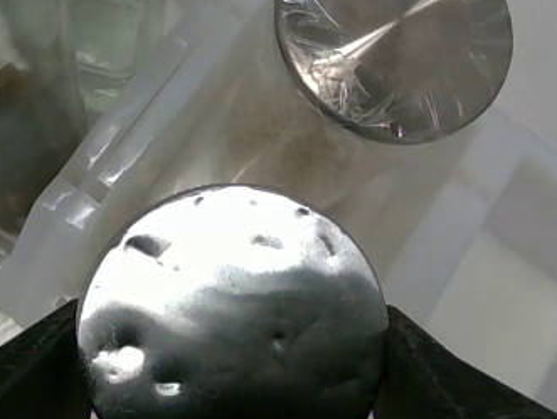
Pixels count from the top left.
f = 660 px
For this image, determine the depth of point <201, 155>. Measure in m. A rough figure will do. About 0.32m from the camera.
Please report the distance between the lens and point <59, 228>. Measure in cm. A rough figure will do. I'd say 23cm.
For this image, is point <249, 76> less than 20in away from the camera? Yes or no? Yes
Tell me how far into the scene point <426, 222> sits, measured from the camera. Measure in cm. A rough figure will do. Estimated at 26cm.
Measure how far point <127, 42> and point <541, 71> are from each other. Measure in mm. Approximately 228mm.
